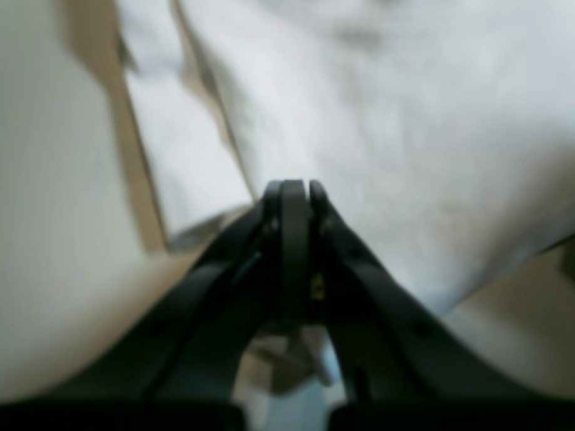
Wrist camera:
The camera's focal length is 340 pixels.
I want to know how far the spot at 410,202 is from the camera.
roughly 13.8 cm
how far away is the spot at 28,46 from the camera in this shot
roughly 15.1 cm
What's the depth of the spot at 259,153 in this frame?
roughly 13.6 cm
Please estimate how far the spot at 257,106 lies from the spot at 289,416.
roughly 11.7 cm
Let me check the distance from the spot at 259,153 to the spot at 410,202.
roughly 6.4 cm
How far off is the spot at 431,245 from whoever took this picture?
roughly 13.2 cm
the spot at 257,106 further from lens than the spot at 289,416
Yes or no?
yes
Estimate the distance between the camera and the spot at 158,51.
roughly 14.2 cm
